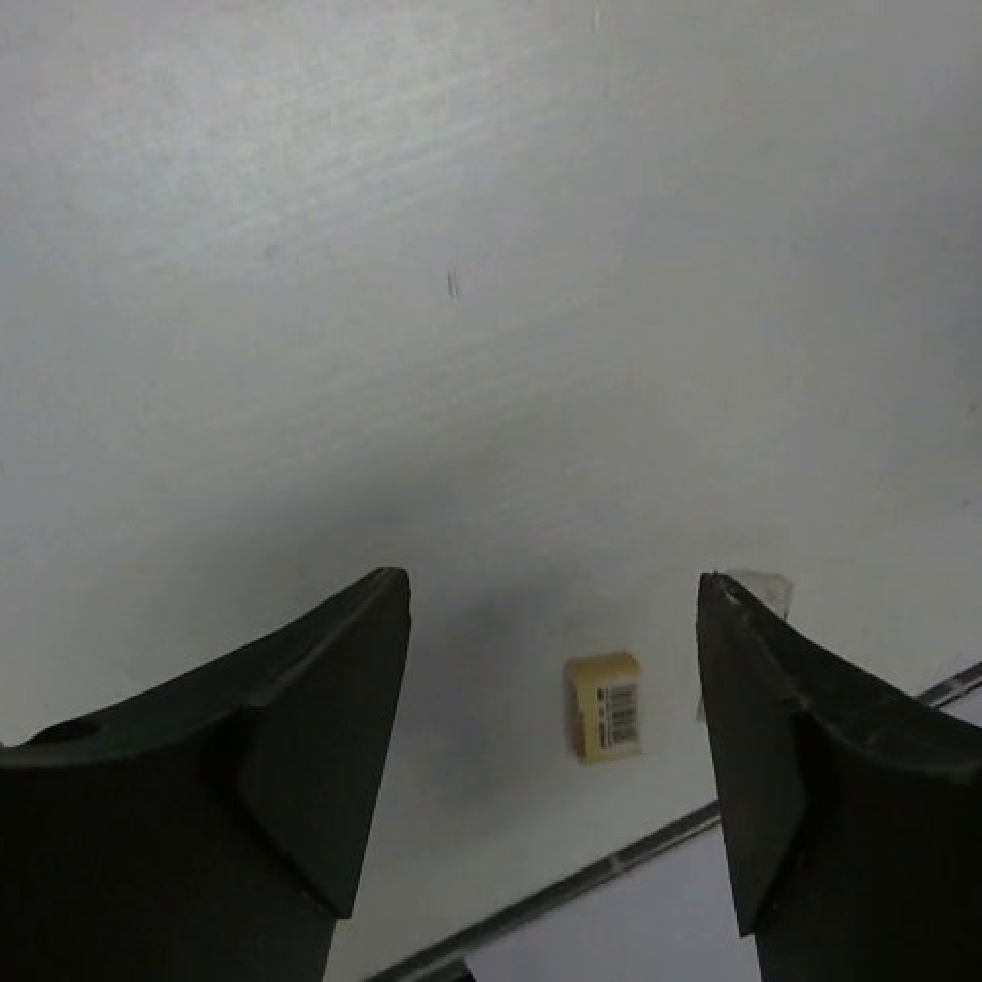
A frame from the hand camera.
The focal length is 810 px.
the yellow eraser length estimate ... 3.5 centimeters
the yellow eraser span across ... 2.2 centimeters
